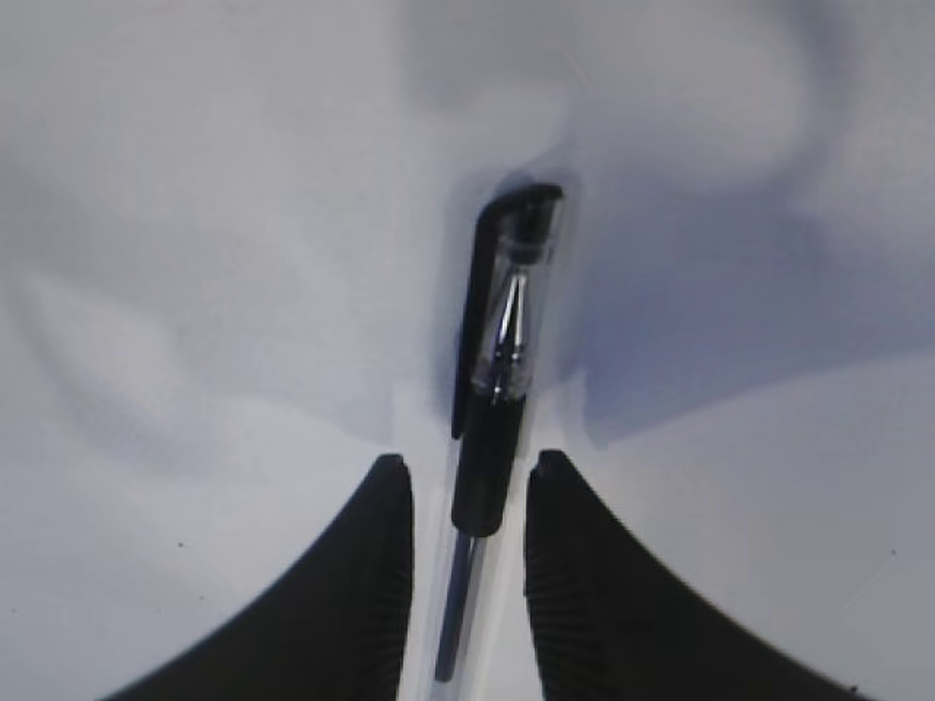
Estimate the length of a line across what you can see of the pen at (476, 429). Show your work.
Actual span: about 1.2 cm
Edges: (452, 425), (518, 436)
Apparent span = sqrt((518 - 452)^2 + (436 - 425)^2) = 67 px
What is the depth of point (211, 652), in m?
0.066
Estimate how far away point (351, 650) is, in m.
0.066
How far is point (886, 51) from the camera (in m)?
0.098
